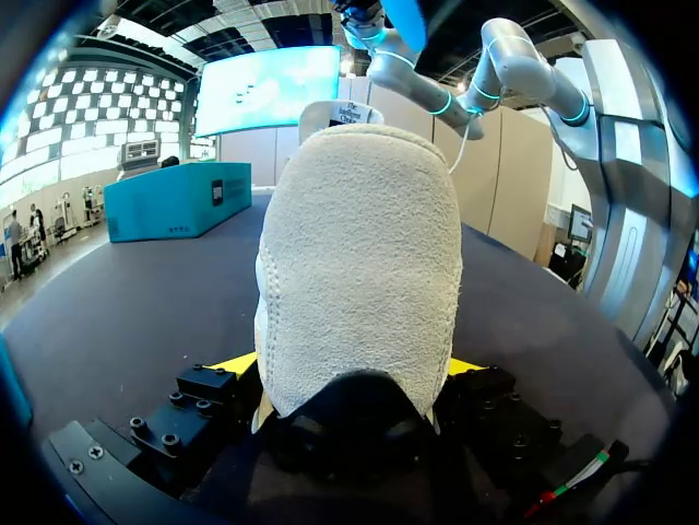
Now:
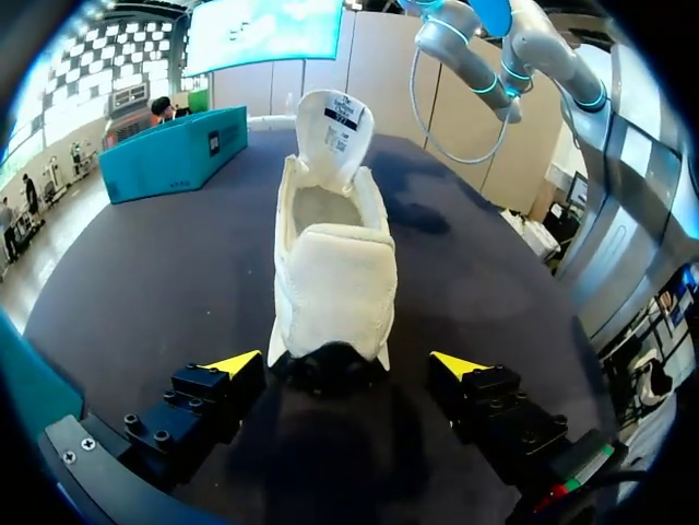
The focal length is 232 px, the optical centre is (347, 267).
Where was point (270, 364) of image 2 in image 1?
[253, 431]
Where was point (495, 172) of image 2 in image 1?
[496, 226]
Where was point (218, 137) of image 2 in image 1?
[222, 187]
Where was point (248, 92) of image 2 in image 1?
[253, 161]
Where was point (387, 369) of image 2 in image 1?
[432, 432]
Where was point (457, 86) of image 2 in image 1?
[451, 144]
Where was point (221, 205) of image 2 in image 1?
[218, 252]
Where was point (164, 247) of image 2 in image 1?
[151, 285]
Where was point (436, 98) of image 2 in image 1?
hidden
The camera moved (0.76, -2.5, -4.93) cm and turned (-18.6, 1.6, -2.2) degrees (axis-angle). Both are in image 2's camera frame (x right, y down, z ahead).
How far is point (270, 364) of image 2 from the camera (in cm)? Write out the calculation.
In image 1: (253, 431)
Lens distortion: too large to triangulate
Estimated depth ≈ 15.5 cm
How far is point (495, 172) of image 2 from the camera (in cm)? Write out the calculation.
In image 1: (496, 226)
Lens distortion: too large to triangulate
Estimated depth ≈ 201.0 cm
